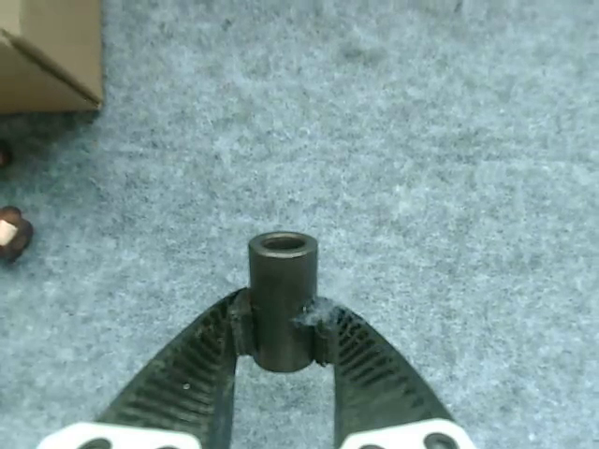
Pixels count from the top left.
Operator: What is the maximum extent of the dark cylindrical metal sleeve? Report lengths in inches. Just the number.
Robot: 1.5
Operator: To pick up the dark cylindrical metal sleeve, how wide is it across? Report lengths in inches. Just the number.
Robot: 0.6
